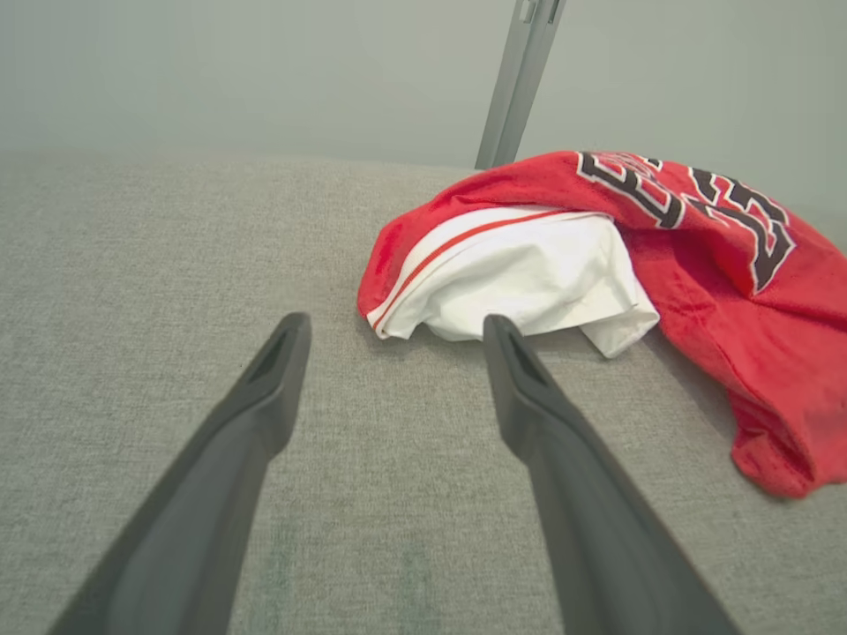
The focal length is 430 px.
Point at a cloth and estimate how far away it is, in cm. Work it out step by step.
Position in the image: (526, 263)
Edges: (403, 268), (641, 287)
Size in the image = sqrt((641 - 403)^2 + (287 - 268)^2) = 239 px
True size ≈ 11.8 cm
Depth = focal length * true size / size in the image = 430 * 11.8 / 239 = 21.2 cm
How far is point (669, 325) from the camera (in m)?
0.225
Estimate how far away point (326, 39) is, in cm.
54.1
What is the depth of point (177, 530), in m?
0.060
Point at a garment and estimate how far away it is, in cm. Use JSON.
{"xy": [781, 318], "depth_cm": 23.7}
